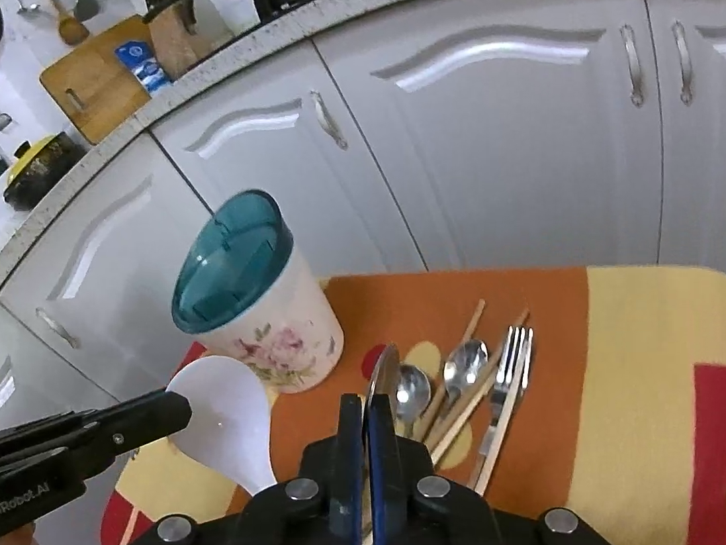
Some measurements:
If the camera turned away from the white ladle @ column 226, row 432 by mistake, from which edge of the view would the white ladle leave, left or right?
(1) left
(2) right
1
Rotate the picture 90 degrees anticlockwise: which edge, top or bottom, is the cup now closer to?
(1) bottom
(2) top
1
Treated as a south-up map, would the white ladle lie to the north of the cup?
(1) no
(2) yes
2
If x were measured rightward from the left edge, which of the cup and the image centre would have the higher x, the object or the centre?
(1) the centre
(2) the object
1
